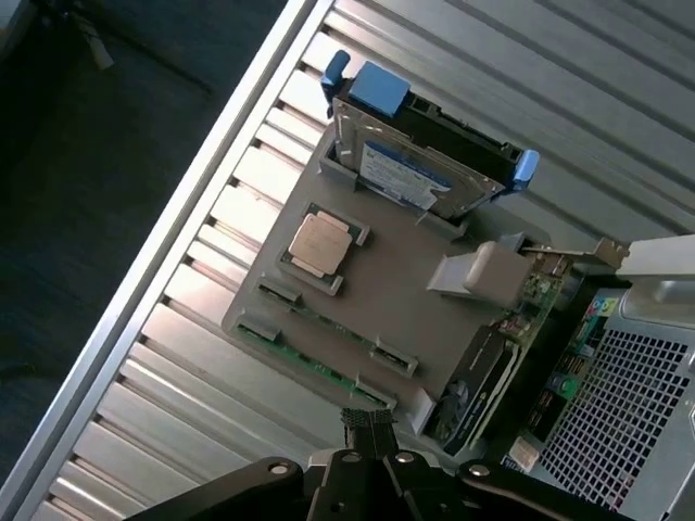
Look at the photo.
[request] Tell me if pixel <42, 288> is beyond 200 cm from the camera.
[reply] no
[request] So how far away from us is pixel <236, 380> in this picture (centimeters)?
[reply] about 36.8 cm
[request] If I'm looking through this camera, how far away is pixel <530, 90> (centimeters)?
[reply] about 37.8 cm
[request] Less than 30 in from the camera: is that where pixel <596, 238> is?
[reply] yes
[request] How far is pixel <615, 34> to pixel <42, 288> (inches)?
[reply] about 55.6 in
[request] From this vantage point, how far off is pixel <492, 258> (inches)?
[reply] about 9.0 in
